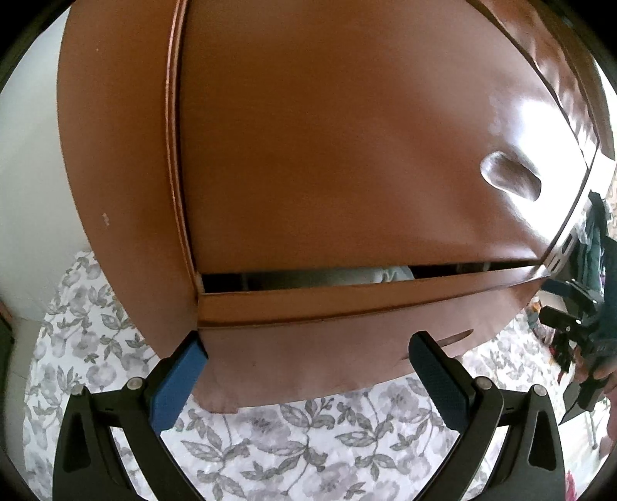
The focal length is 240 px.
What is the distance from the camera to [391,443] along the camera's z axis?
25.7 centimetres

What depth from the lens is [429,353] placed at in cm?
8.5

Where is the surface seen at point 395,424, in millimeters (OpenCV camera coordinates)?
(130, 239, 279)

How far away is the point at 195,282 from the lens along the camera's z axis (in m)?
0.100

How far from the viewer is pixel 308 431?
10.04 inches

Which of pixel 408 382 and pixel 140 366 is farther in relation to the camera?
pixel 408 382

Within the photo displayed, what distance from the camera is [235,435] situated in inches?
9.83

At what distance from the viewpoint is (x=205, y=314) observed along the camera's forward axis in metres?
0.096

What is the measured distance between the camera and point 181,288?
0.326 feet

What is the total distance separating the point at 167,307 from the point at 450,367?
13.1 cm

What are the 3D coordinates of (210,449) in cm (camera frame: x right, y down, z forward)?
(-13.2, 25.0, 22.7)

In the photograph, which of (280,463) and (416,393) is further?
(416,393)

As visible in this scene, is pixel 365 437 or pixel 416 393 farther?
pixel 416 393

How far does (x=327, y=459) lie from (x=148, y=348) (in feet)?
1.058

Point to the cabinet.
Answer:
[328, 135]

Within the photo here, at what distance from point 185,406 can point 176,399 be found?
27.5cm

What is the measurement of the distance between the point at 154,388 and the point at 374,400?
324 millimetres

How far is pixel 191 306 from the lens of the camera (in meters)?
0.108
